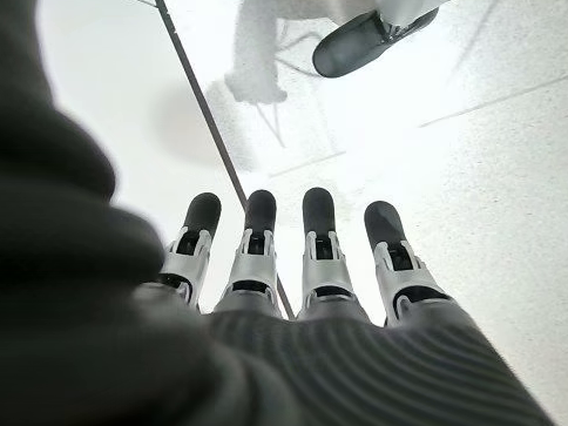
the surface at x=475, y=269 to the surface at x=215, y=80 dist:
20.8 inches.
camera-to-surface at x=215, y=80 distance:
22.2 inches.
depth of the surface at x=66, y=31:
11.6 inches.
